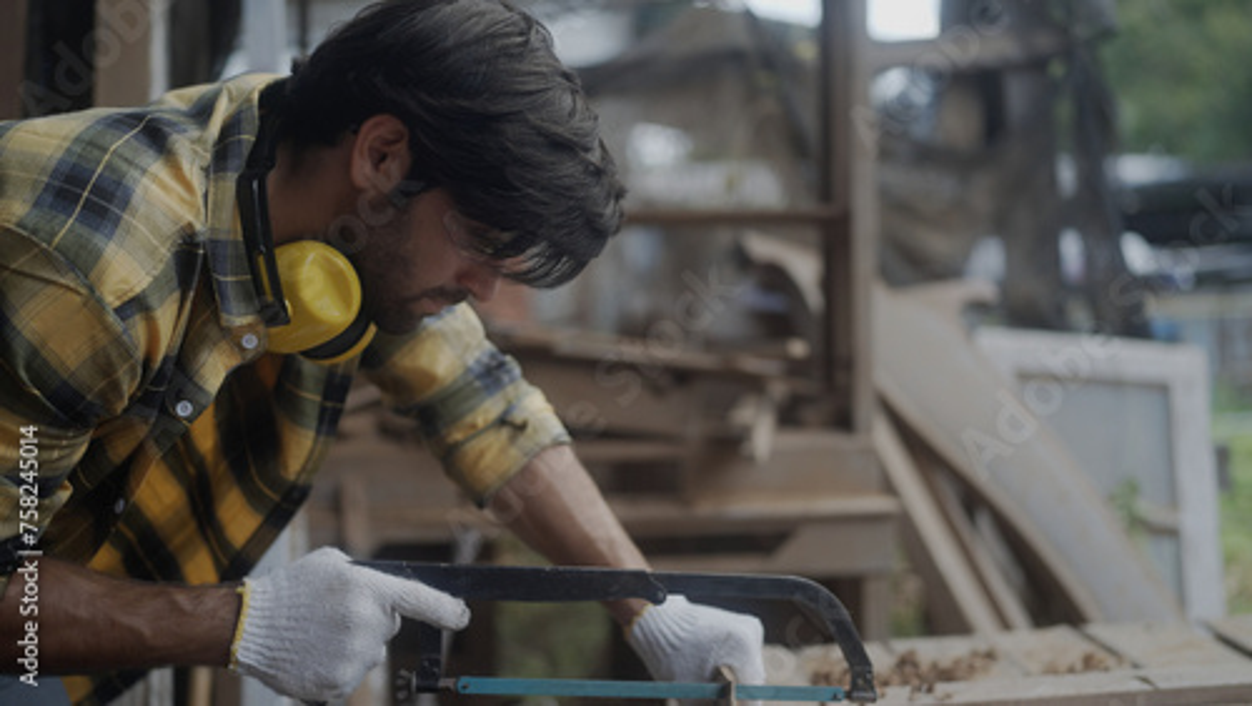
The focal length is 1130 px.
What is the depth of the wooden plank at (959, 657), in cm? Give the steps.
Endpoints: (877, 667), (1016, 660)
Physical size: about 26.7 cm
Apparent size = sqrt((1016 - 877)^2 + (667 - 660)^2) = 139 px
Distance from the camera = focal length * physical size / apparent size = 1130 * 26.7 / 139 = 217.1 cm
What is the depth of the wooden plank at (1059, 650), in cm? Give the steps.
Endpoints: (992, 638), (1127, 666)
Physical size: about 26.9 cm
Apparent size = sqrt((1127 - 992)^2 + (666 - 638)^2) = 138 px
Distance from the camera = focal length * physical size / apparent size = 1130 * 26.9 / 138 = 220.3 cm
